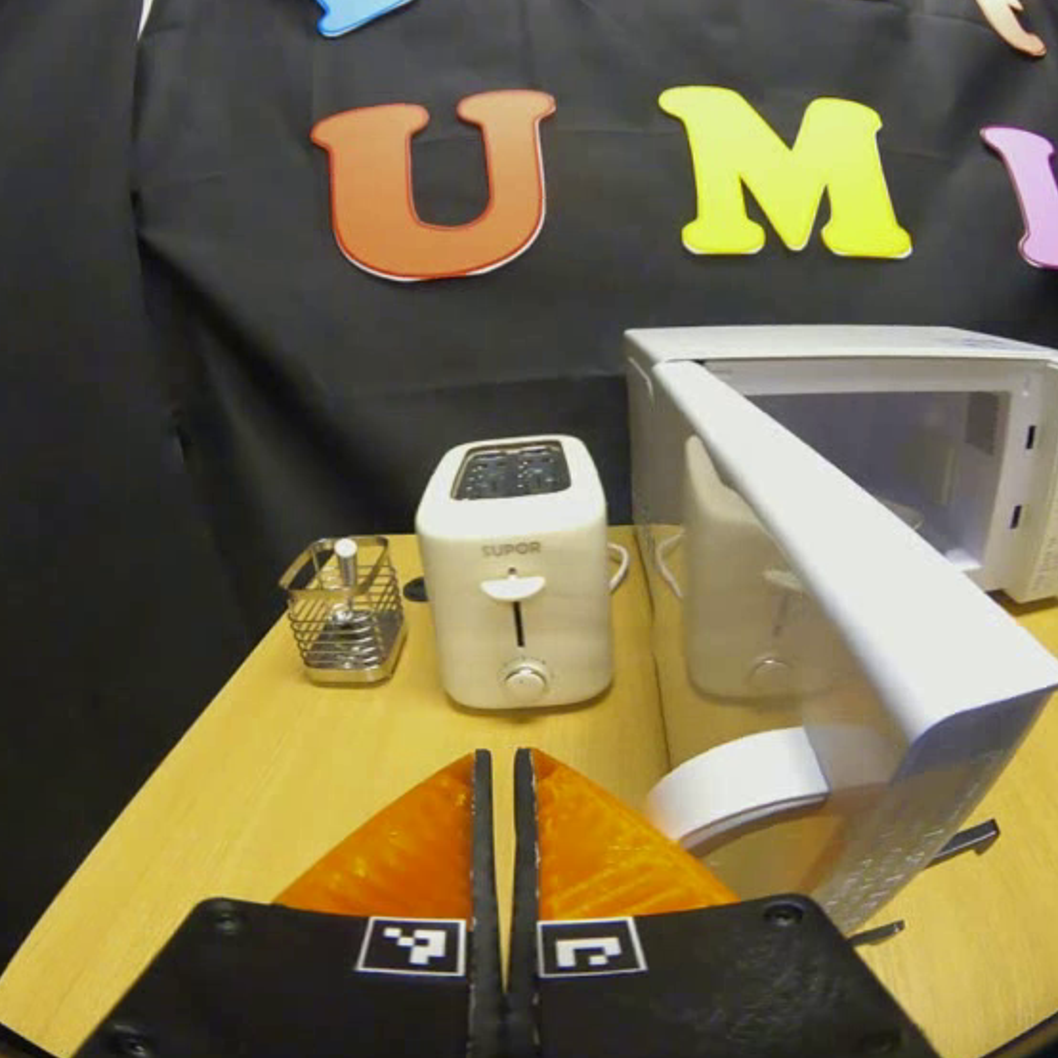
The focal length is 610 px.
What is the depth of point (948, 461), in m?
0.43
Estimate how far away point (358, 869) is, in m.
0.09
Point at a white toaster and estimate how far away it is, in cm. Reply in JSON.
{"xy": [514, 543], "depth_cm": 34.6}
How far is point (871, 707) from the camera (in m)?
0.09
